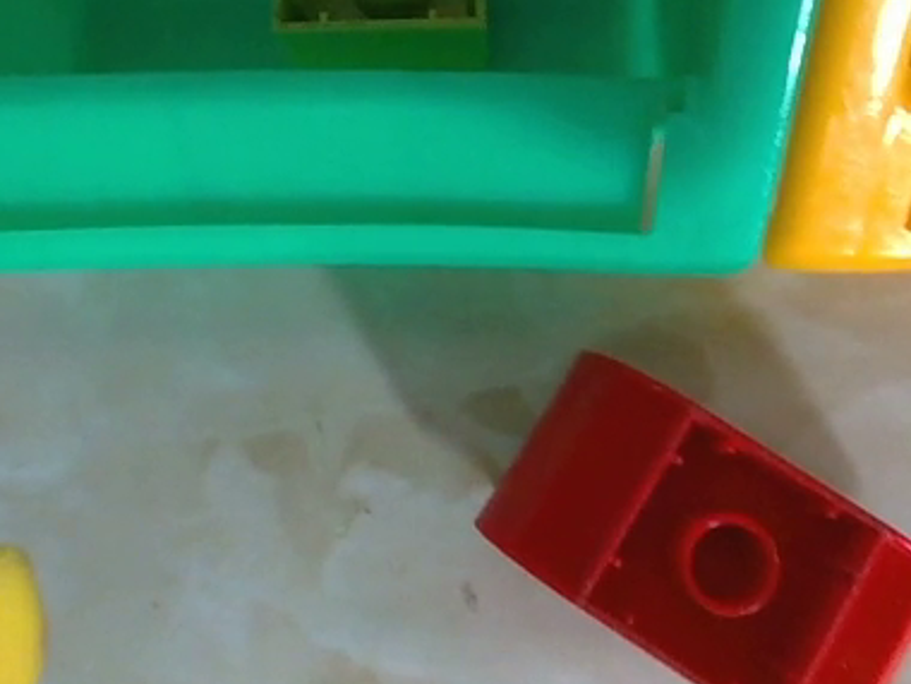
### Which way is the red lego at pixel [643, 507], left or right of the gripper jaws?
Right.

### What's the approach-axis offset to the red lego at pixel [643, 507] from the fingertips (cm)? Roughly is fine.
3 centimeters.

